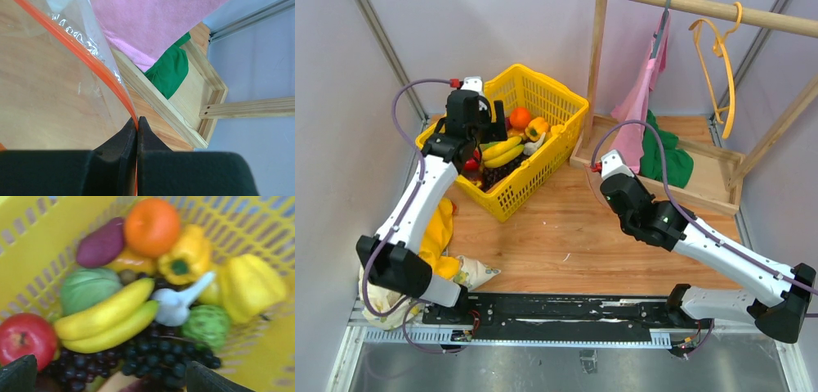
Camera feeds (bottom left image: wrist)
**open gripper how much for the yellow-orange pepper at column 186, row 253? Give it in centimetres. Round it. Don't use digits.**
eight centimetres

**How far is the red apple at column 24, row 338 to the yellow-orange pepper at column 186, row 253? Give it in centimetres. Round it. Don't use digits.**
twenty-four centimetres

